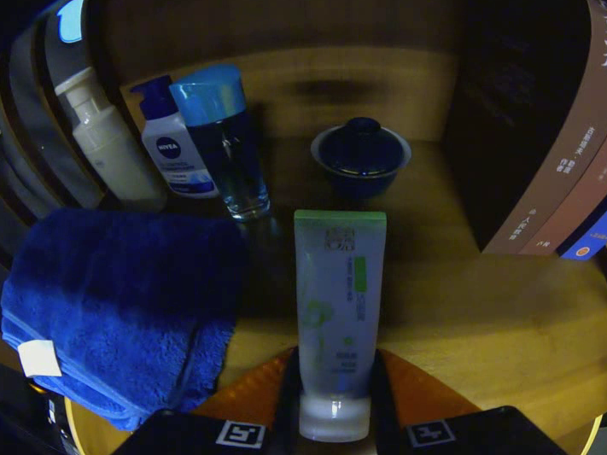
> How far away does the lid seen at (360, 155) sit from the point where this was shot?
Maybe 0.181 metres.
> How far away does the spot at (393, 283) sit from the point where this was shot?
Maybe 0.173 metres.
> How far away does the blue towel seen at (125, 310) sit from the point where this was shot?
Maybe 0.115 metres.
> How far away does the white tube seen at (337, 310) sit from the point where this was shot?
Maybe 0.106 metres.
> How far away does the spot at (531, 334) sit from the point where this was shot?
Maybe 0.128 metres.
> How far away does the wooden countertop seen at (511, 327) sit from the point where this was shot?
Maybe 0.136 metres.
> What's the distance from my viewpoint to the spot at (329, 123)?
Looks like 0.272 metres.
